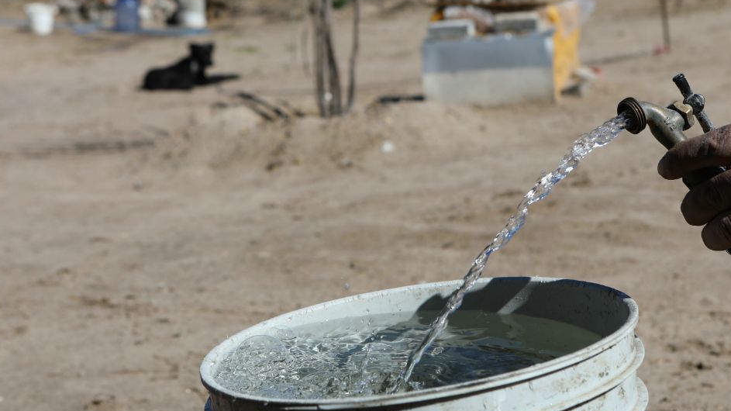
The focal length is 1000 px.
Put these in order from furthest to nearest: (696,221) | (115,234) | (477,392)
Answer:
(115,234)
(696,221)
(477,392)

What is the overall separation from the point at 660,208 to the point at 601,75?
463 cm

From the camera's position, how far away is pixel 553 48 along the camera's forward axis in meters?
8.67

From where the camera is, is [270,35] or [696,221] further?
[270,35]

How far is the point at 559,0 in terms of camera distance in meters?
9.57

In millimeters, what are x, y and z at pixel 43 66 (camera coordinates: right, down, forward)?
(-4747, -2055, 14887)

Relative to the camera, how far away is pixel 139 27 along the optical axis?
64.1 feet

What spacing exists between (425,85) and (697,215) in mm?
6980

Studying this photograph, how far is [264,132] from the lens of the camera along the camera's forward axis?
8.10 m

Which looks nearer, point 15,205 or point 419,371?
point 419,371

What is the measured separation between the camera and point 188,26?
62.1 feet

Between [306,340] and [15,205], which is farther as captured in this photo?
[15,205]

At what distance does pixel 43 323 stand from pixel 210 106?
4.93 metres

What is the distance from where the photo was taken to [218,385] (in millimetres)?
1797

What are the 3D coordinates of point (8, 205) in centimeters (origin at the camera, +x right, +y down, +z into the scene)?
(-255, 0, 721)

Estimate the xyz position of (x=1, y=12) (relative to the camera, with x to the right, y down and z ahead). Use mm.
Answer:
(-8288, -4413, 23027)

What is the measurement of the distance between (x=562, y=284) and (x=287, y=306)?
8.73 feet

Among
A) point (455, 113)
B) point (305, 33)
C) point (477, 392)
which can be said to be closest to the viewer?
point (477, 392)

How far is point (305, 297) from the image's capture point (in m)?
4.82

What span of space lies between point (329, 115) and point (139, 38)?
34.9 feet

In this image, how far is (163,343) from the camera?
14.3 ft

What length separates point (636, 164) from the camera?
22.0 ft

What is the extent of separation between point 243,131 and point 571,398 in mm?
6775
